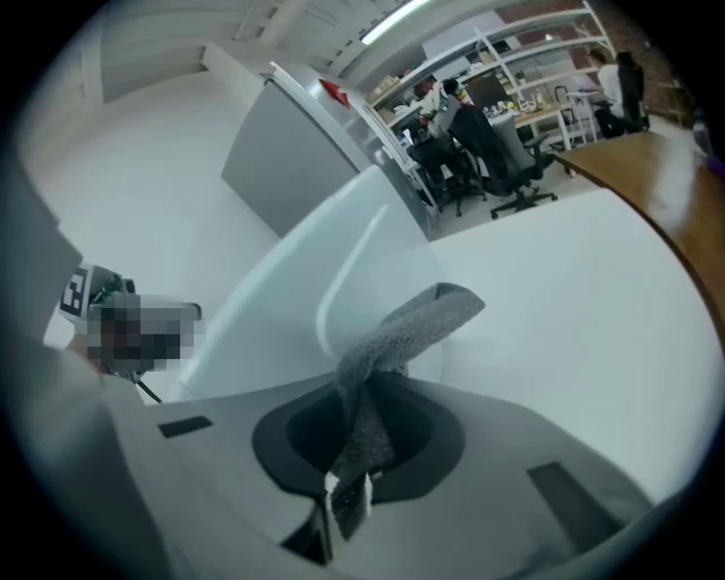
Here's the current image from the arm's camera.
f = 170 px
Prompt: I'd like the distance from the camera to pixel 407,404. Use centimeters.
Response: Roughly 6.9 cm from the viewpoint.

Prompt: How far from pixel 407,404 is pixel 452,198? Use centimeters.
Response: Roughly 257.9 cm in a straight line.

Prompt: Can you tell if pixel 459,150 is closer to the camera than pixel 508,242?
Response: no

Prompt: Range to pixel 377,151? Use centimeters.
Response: About 56.1 cm.

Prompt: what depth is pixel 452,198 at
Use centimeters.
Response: That's 199.6 cm.

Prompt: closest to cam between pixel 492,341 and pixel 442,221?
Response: That would be pixel 492,341.

